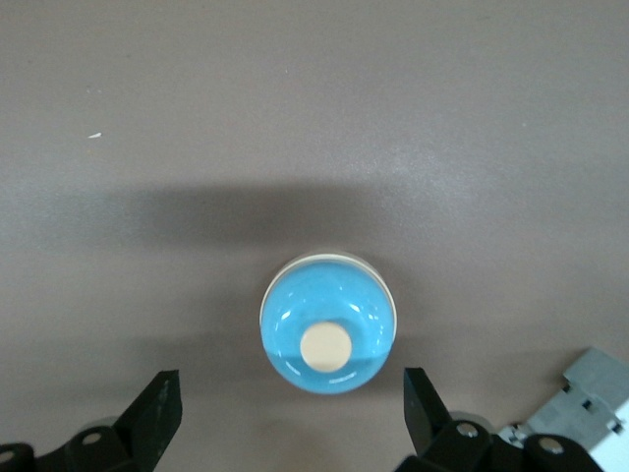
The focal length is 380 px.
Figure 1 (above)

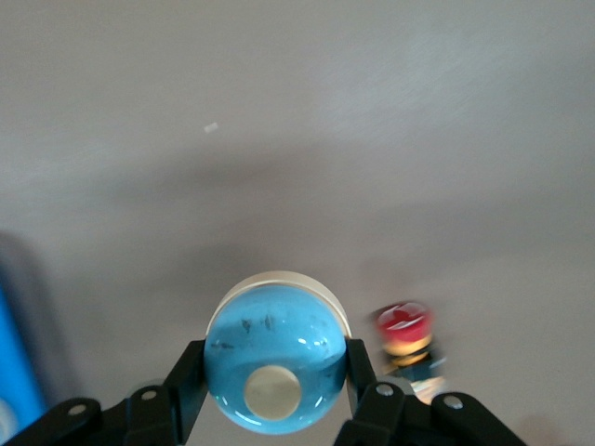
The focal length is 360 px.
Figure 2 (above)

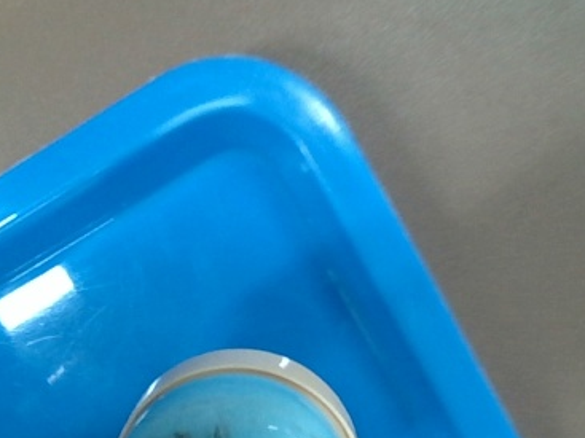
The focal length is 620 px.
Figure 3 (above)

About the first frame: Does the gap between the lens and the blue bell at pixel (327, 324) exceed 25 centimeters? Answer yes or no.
no
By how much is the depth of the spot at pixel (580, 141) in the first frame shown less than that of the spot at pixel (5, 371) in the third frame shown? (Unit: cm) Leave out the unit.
3.0
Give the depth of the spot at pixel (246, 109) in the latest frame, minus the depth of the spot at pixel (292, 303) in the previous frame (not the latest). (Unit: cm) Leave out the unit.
2.7
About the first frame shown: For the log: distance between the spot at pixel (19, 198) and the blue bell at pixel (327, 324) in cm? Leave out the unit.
16.6
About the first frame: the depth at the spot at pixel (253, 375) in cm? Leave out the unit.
19.1
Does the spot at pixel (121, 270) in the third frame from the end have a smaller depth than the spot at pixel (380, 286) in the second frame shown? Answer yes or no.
yes
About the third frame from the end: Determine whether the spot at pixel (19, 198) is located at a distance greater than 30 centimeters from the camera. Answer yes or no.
no
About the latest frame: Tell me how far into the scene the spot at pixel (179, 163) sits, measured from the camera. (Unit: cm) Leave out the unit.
18.8
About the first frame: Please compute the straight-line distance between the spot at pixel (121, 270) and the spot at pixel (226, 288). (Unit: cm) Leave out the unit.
5.4
